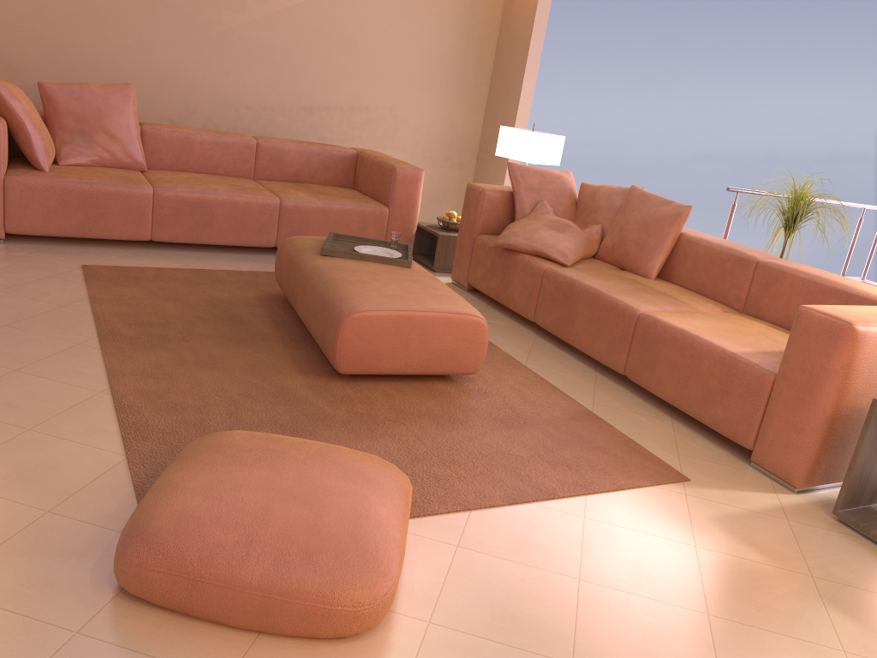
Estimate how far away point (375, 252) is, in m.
3.779
